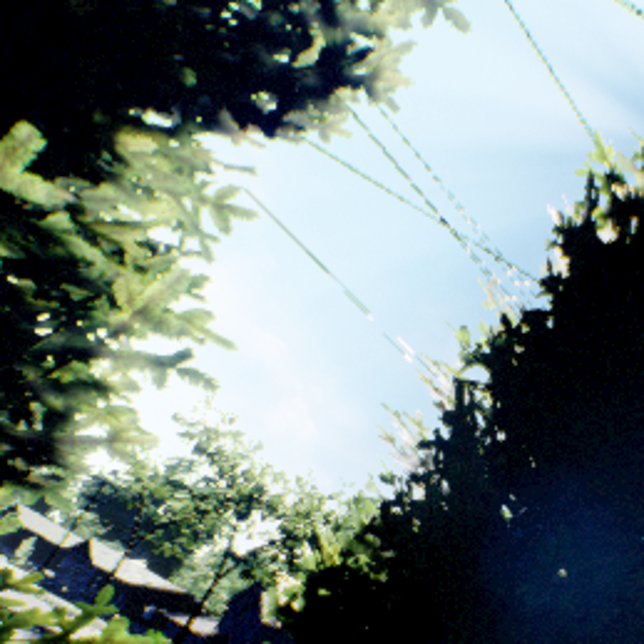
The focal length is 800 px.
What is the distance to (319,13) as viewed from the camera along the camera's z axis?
547 centimetres

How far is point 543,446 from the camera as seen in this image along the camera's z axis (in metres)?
7.39

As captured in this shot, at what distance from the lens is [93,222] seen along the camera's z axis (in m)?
4.78

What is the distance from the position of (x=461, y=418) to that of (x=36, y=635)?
39335 millimetres

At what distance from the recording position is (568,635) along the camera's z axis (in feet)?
18.6

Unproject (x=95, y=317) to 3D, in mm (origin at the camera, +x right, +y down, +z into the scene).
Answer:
(-1009, 33, 4129)

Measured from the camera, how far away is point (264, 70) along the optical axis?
609cm

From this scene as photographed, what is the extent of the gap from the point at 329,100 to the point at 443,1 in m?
0.94

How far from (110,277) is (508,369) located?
3.93 metres

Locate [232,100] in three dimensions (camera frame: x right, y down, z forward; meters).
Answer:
(-0.51, -1.37, 6.00)

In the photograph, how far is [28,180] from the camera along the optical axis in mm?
3771

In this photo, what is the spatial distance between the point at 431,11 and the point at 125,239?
7.52 feet

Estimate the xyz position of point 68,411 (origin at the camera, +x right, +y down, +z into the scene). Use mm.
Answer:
(-1249, 509, 4422)

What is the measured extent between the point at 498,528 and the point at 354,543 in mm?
1675

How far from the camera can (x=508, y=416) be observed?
7287 mm

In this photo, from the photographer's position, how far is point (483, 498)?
677cm

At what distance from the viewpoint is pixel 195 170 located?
518cm
